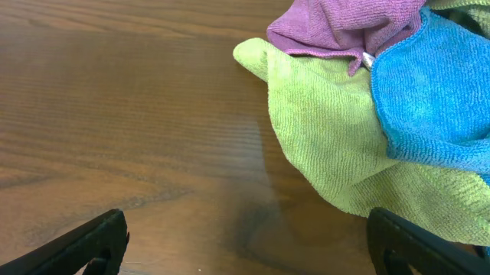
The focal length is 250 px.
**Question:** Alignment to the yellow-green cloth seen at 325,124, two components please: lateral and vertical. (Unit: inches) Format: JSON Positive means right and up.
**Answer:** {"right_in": 2.1, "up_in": 0.4}

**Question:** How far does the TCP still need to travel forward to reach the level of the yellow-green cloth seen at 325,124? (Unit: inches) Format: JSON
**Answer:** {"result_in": 3.2}

